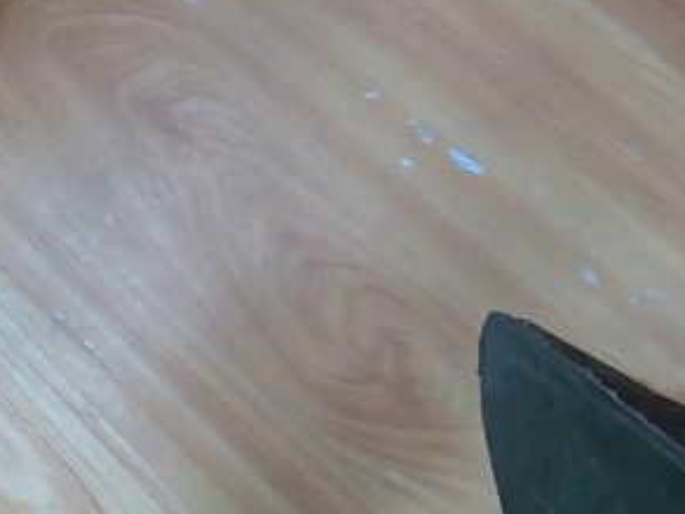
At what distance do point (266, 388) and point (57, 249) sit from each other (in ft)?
0.203

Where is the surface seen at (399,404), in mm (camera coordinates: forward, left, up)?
(241, -12, -34)

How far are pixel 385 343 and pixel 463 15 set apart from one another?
0.080 metres

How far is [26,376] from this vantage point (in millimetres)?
243

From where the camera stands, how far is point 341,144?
24.3 cm

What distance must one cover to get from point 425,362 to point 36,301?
3.77 inches

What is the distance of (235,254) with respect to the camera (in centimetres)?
24.3

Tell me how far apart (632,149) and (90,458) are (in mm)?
147

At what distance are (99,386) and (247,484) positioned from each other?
43 mm

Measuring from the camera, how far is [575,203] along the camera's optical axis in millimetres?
242

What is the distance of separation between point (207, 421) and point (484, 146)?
9.2 centimetres

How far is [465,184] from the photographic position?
0.242 metres

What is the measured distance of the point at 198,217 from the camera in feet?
0.799

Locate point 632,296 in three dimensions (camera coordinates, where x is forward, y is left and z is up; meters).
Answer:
(0.241, -0.064, -0.009)

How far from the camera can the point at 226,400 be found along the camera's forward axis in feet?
0.794

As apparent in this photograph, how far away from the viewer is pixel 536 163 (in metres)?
0.242

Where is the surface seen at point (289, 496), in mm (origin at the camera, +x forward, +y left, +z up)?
(241, 13, -57)

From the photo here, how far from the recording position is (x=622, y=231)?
0.792 ft
